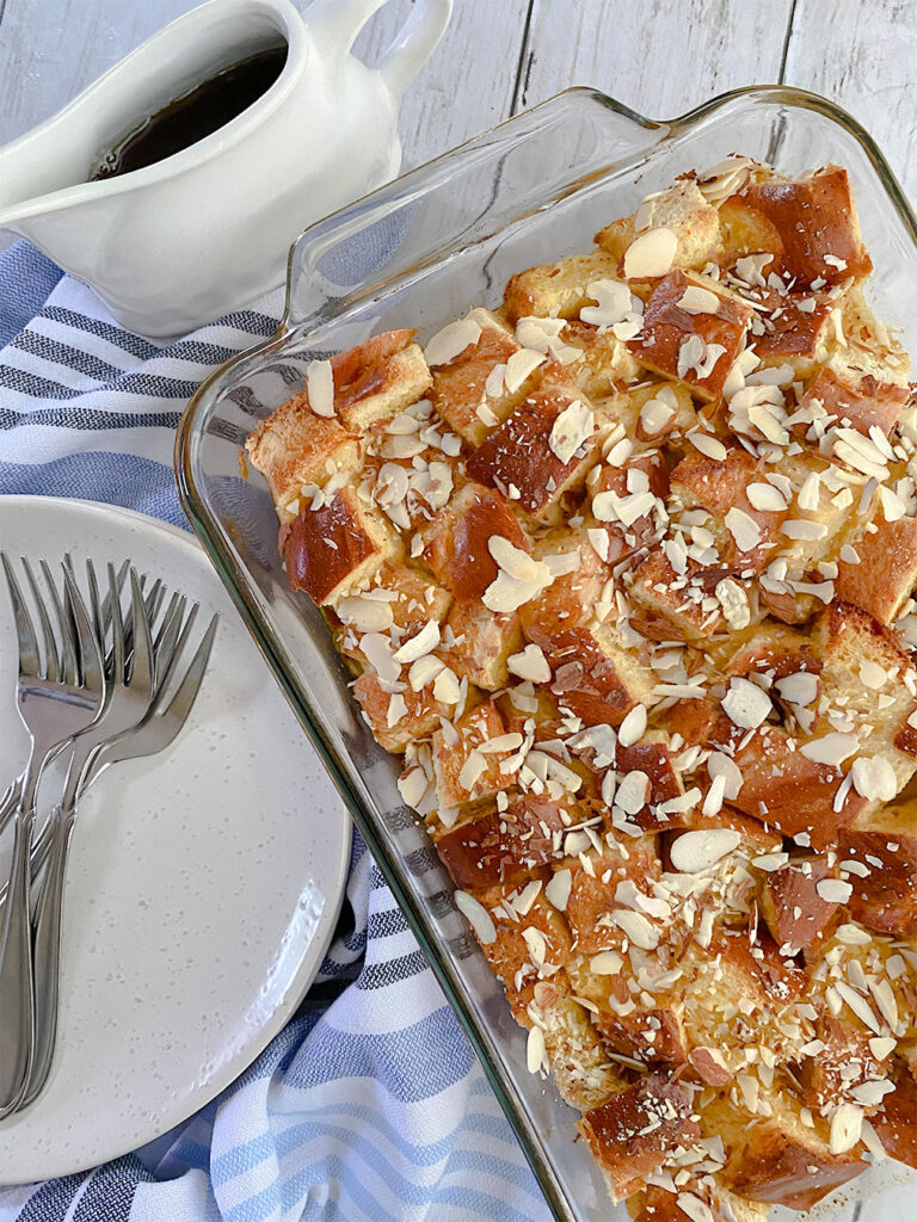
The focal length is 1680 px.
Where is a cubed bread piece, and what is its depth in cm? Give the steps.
Position in the image: (542, 446)
Opposite edges: (506, 495), (580, 392)
Apparent size = sqrt((580 - 506)**2 + (495 - 392)**2) = 127 px
True size ~ 3.8 cm
Depth = focal length * true size / apparent size = 1680 * 3.8 / 127 = 50.3 cm
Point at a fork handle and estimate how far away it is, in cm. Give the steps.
Position in the image: (48, 954)
Opposite edges: (36, 1098), (60, 807)
Apparent size = sqrt((60 - 36)**2 + (1098 - 807)**2) = 292 px
True size ~ 10.1 cm
Depth = focal length * true size / apparent size = 1680 * 10.1 / 292 = 58.1 cm
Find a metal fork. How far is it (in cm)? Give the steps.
Position in the image: (63, 815)
Opposite edges: (19, 1105), (196, 606)
Apparent size = sqrt((196 - 19)**2 + (1105 - 606)**2) = 529 px
True size ~ 18.2 cm
Depth = focal length * true size / apparent size = 1680 * 18.2 / 529 = 57.8 cm
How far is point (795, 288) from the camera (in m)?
0.52
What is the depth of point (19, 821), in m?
0.59
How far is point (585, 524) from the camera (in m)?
0.50
